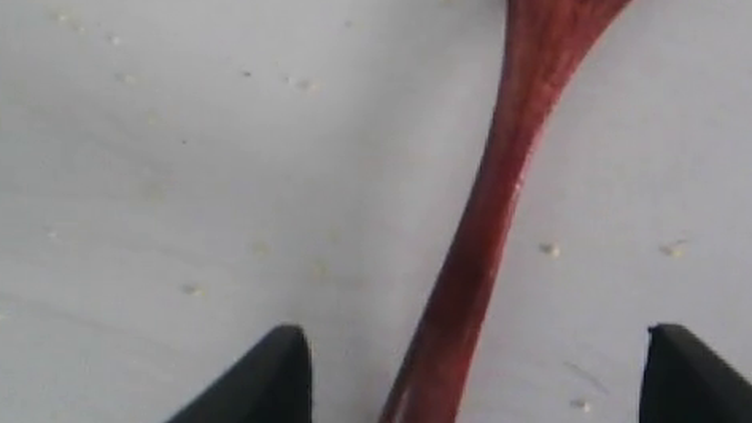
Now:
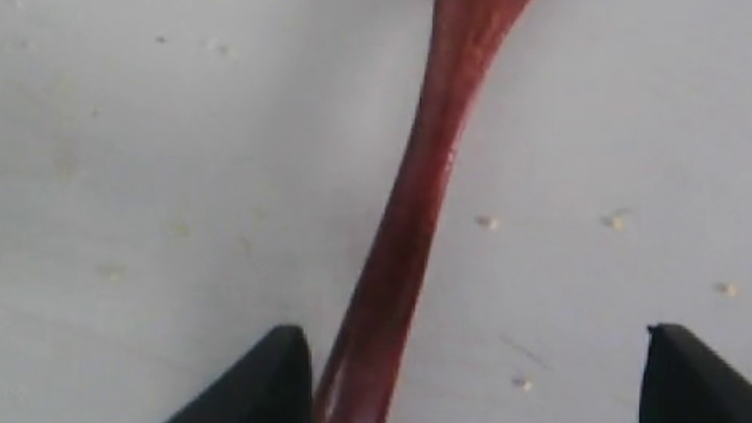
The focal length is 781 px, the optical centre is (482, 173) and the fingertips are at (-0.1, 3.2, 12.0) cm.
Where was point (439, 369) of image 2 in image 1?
[504, 390]
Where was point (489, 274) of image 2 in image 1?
[552, 299]
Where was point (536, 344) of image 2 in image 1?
[595, 368]
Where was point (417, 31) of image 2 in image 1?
[488, 67]
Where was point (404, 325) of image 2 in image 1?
[470, 344]
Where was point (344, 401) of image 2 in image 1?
[411, 417]
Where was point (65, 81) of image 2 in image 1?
[157, 112]
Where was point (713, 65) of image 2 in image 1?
out of view
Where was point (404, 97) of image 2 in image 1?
[475, 130]
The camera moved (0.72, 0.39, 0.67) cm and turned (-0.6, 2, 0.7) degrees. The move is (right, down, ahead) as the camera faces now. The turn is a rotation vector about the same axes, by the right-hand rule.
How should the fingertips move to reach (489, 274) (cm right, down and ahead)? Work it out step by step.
In image 1: (552, 299)
Lens distortion: small
Corrected for the turn = (552, 299) rotated by (0.6, -2, -0.7) degrees = (526, 290)
Disparity in x = 526 - 489 = 37 px
Pixels from centre = 526 - 482 = 44 px
Depth = (focal length × move right - pixels from centre × move ahead) / disparity = (781 × 0.72 - 44 × 0.67) / 37 = (562.32 - 29.48) / 37 = 532.84 / 37 = 14.4 cm
Right of the camera = (x - centre x) × depth / focal length = (489 - 482) × 14.4 / 781 = 0.1 cm
Down from the camera = (y - centre y) × depth / focal length = (274 - 173) × 14.4 / 781 = 1.9 cm
From the fingertips = (right, down, depth) - fingertips = (0.1, 1.9, 14.4) - (-0.1, 3.2, 12.0) = (0.2, -1.3, 2.4) cm
Would the fingertips close on that exact spot? no
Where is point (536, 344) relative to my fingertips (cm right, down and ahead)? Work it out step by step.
In image 1: (595, 368)
Lens distortion: small
Corrected for the turn = (595, 368) rotated by (0.6, -2, -0.7) degrees = (569, 357)
Disparity in x = 569 - 536 = 33 px
Pixels from centre = 569 - 482 = 87 px
Depth = (focal length × move right - pixels from centre × move ahead) / disparity = (781 × 0.72 - 87 × 0.67) / 33 = (562.32 - 58.29) / 33 = 504.03 / 33 = 15.3 cm
Right of the camera = (x - centre x) × depth / focal length = (536 - 482) × 15.3 / 781 = 1.1 cm
Down from the camera = (y - centre y) × depth / focal length = (344 - 173) × 15.3 / 781 = 3.3 cm
From the fingertips = (right, down, depth) - fingertips = (1.1, 3.3, 15.3) - (-0.1, 3.2, 12.0) = (1.2, 0.1, 3.3) cm
Would the fingertips close on that exact spot? no
